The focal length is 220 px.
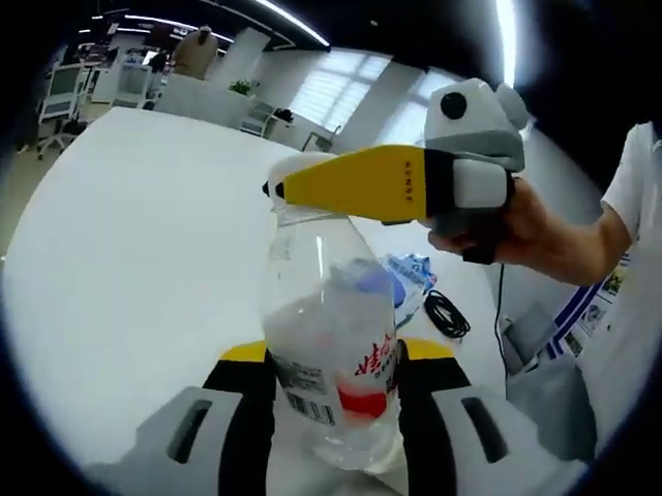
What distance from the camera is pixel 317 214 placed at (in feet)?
0.26

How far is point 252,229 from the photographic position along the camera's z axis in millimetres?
279

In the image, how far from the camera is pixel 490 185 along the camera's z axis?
0.08 meters

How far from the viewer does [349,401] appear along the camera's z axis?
3.02 inches

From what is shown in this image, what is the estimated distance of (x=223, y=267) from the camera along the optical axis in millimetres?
199

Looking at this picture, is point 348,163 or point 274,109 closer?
point 348,163

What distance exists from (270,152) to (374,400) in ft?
2.53

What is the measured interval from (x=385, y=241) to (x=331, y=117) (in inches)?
136.19

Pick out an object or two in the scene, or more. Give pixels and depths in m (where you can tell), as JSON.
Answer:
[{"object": "blue-and-white packet", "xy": [414, 274], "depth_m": 0.397}, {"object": "clear plastic bottle", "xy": [321, 300]}, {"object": "white table", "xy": [134, 227]}, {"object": "coiled black cable", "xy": [447, 313]}]

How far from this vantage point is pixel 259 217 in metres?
0.31

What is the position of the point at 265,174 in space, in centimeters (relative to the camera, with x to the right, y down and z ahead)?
(-17.0, -17.1, 48.1)

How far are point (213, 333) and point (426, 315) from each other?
1.104 ft

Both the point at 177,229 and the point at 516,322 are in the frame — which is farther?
the point at 516,322

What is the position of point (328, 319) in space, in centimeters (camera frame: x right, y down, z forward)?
(-0.3, 2.5, 7.1)

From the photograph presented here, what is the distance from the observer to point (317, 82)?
3.38m

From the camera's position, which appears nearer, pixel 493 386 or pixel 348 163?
pixel 348 163

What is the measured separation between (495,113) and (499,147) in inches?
0.96

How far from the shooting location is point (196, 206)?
24.4 centimetres
